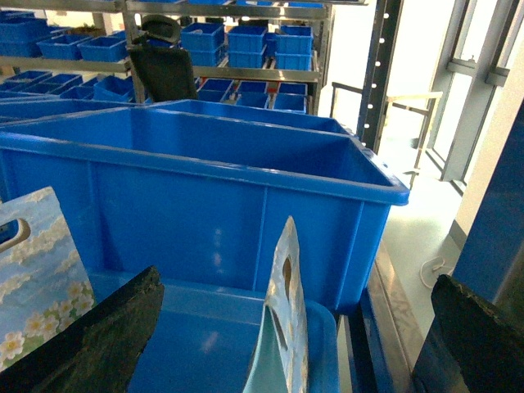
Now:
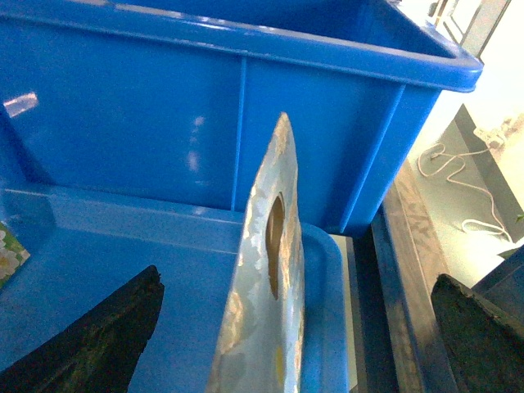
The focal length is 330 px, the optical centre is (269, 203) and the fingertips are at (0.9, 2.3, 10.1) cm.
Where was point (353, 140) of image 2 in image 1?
[337, 238]
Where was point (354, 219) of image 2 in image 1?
[344, 298]
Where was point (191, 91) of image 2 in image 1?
[230, 207]
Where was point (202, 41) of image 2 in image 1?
[241, 178]
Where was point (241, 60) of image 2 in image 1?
[264, 188]
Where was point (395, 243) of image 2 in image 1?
[376, 315]
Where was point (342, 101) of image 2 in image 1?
[328, 212]
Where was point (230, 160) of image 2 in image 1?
[253, 254]
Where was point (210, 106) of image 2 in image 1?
[241, 217]
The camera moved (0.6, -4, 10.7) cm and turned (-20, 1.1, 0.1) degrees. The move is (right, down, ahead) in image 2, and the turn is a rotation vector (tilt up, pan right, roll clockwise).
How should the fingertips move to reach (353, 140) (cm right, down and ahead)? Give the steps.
In image 1: (337, 238)
Lens distortion: small
With the camera's turn undone = (337, 238) rotated by (20, -1.1, -0.1) degrees = (332, 121)
Disparity in x = 332 - 353 = -21 px
Pixels from centre = 332 - 269 = 63 px
Depth = (focal length * move right - pixels from centre * move ahead) / disparity = (330 * 0.6 - 63 * 10.7) / (-21) = (198 - 674.1) / (-21) = -476.1 / (-21) = 22.7 cm
Right of the camera = (x - centre x) * depth / focal length = (353 - 269) * 22.7 / 330 = 5.8 cm
Down from the camera = (y - centre y) * depth / focal length = (140 - 203) * 22.7 / 330 = -4.3 cm
From the fingertips = (right, down, depth) - fingertips = (5.8, -4.3, 22.7) - (0.9, 2.3, 10.1) = (4.9, -6.6, 12.6) cm
Between the fingers? no
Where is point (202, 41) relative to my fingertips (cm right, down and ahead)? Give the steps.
In image 1: (241, 178)
Lens distortion: small, but the point shifts too little to triangulate reliably
Depth by eye: about 19.0 cm
Right of the camera: about -3.9 cm
Down from the camera: about -9.5 cm
From the fingertips = (right, down, depth) - fingertips = (-3.9, -9.5, 19.0) - (0.9, 2.3, 10.1) = (-4.8, -11.8, 8.9) cm
Between the fingers? no
